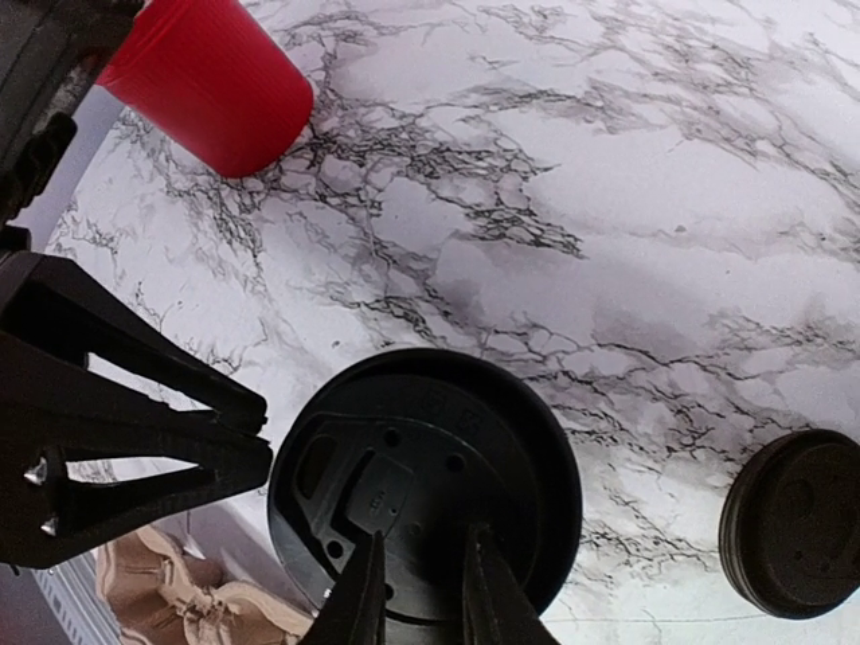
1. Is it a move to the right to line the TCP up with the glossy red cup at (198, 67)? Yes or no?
No
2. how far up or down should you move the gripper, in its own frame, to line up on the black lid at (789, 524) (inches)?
Down 2.0 in
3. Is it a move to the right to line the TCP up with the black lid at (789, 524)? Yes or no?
Yes
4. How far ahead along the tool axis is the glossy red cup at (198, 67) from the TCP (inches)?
Approximately 8.4 in
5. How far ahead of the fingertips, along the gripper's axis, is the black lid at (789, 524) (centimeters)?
Approximately 2.4 cm
